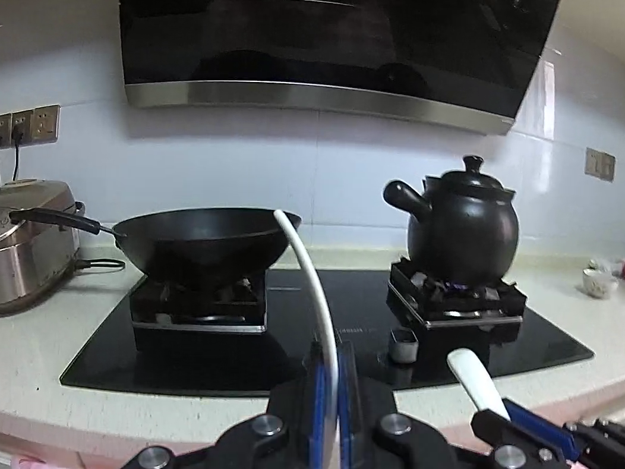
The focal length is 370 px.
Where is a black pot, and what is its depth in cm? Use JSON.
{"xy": [463, 224], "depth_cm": 56.6}
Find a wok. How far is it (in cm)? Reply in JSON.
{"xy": [202, 249], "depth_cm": 45.6}
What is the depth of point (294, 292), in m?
0.694
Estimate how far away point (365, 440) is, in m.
0.079
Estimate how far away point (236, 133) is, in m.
0.793
